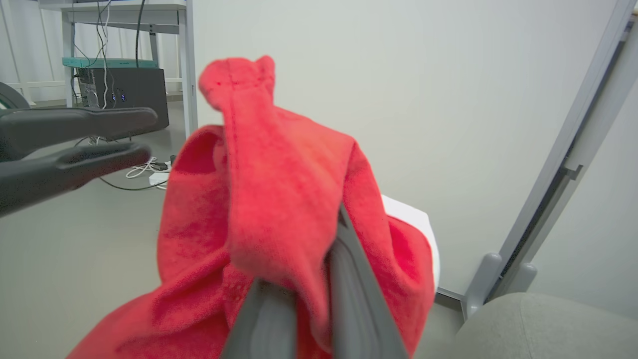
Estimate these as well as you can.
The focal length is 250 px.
Q1. What's the camera's distance to the spot at column 76, row 292? Tell me briefly.
A1. Looks like 618 mm.

Q2. Could you figure out which of the spot at column 498, row 177 and the spot at column 97, row 188 is farther away? Answer in a sentence.
A2. I'd go with the spot at column 97, row 188.

Q3. If I'm looking through this camera, how far away is the spot at column 292, row 39? Answer in a sentence.
A3. It's about 616 mm away.

Q4. Find the real distance, not the image one, between the spot at column 498, row 177 and the spot at column 76, row 292. Tell me briefly.
A4. roughly 1100 mm

Q5. What is the distance between the camera and the spot at column 59, row 331? Tell me briefly.
A5. Roughly 521 mm from the viewpoint.

